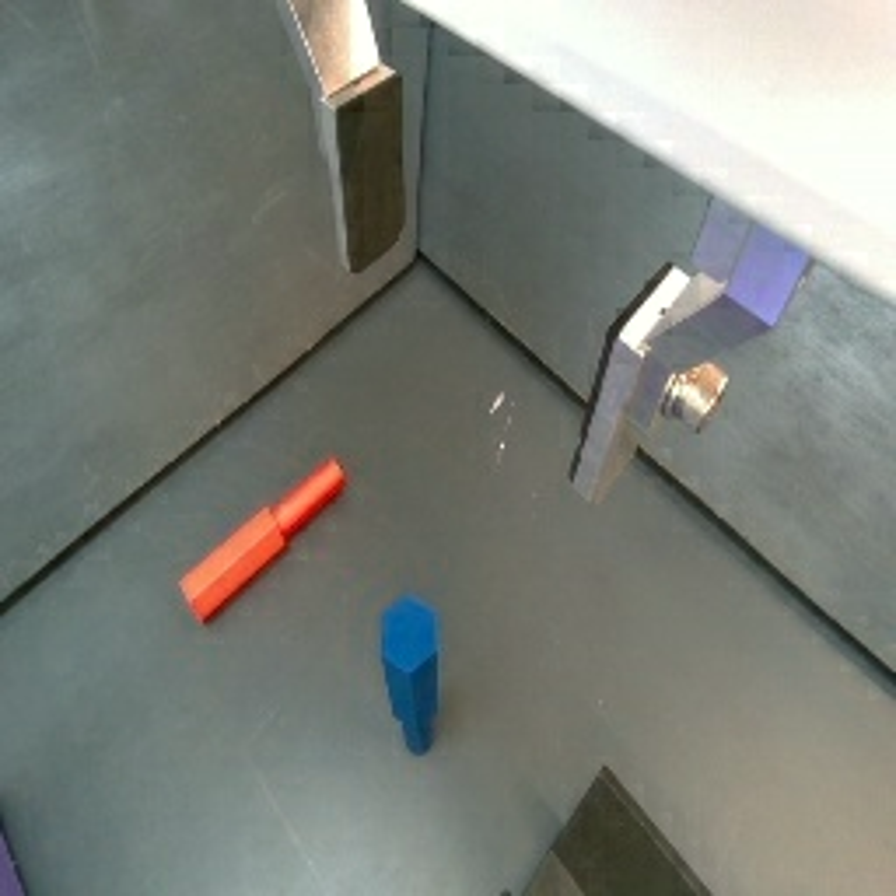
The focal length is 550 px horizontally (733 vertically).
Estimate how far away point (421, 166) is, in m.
0.420
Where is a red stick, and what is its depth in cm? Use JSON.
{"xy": [260, 547], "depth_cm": 30.8}
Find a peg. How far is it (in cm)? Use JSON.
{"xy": [407, 673], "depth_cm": 19.2}
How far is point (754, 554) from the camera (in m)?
0.323
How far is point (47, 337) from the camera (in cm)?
30.9
